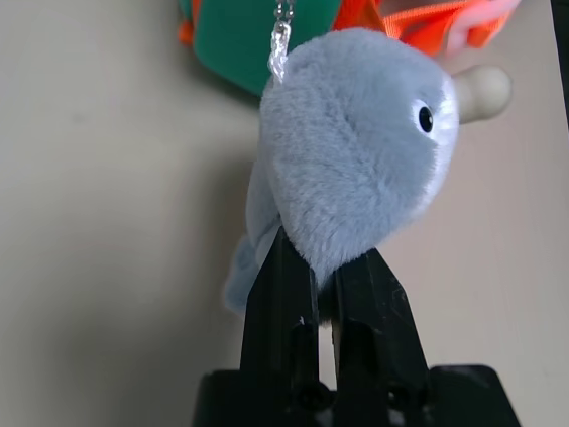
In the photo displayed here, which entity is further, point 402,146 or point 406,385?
point 402,146

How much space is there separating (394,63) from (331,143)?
2.5 centimetres

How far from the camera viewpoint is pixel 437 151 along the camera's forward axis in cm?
8.9

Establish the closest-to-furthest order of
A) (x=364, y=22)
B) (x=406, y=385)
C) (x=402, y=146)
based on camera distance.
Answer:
(x=406, y=385) < (x=402, y=146) < (x=364, y=22)

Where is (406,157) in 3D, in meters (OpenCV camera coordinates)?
(0.028, -0.013, 0.089)

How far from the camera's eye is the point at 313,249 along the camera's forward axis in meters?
0.092

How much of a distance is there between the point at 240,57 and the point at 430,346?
0.542 ft

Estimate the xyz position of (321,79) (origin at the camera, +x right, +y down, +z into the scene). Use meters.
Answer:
(0.009, -0.033, 0.096)

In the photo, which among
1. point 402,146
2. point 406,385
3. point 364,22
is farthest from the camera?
point 364,22

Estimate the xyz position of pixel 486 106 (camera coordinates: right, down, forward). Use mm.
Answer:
(55, -29, 106)

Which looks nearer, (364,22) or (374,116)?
(374,116)

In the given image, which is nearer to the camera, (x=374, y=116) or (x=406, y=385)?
(x=406, y=385)

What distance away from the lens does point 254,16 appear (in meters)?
0.168

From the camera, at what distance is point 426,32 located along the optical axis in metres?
0.179

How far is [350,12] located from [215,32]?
2.47 inches

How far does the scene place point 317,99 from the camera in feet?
0.310

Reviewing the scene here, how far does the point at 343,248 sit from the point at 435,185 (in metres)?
0.026

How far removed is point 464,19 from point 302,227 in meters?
0.141

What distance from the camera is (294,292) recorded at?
8.3 cm

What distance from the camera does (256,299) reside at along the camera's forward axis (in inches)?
3.35

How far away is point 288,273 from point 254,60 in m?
0.132

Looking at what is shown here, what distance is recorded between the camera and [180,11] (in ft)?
0.765

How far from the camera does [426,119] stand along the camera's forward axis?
90mm
